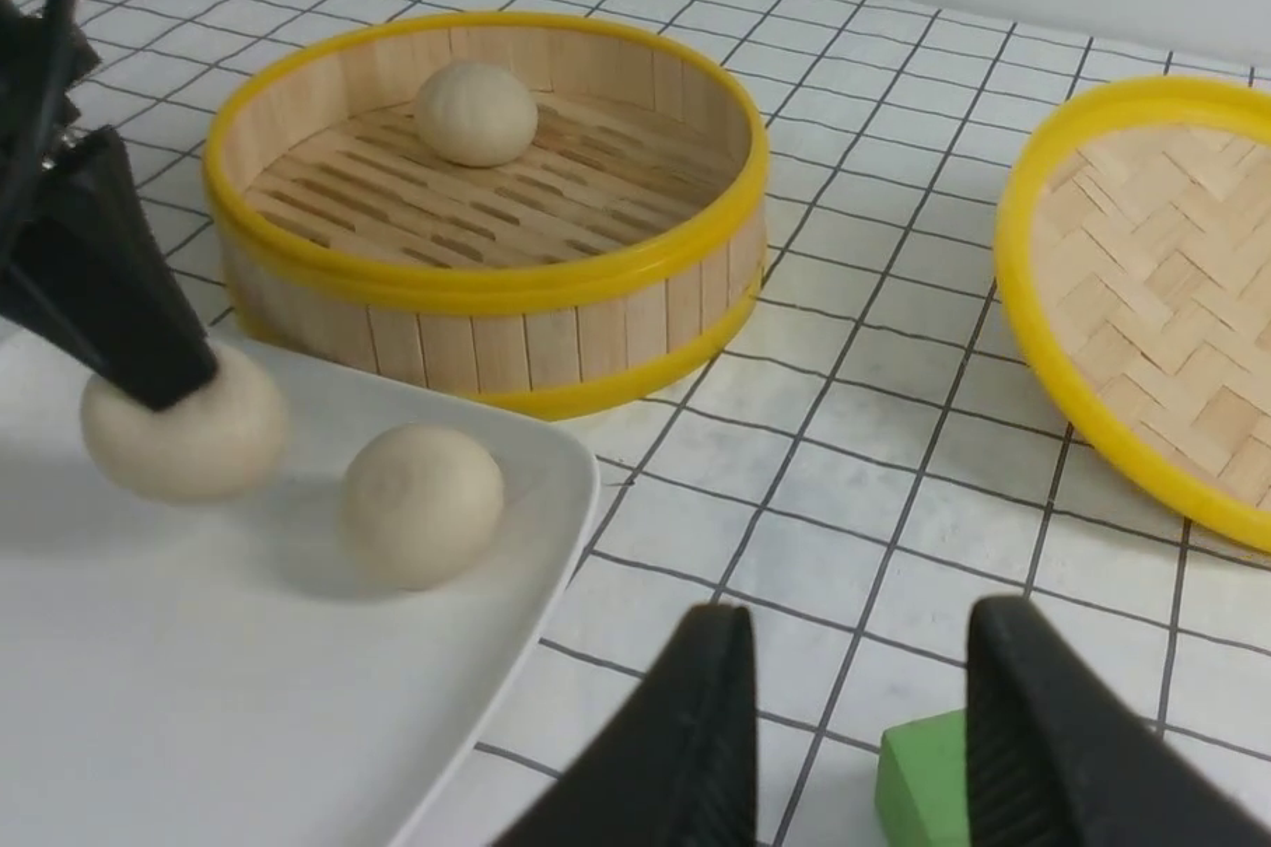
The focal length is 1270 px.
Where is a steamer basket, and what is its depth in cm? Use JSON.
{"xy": [487, 289], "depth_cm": 44.0}
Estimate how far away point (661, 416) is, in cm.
48.2
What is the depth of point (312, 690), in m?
0.373
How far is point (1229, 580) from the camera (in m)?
0.432
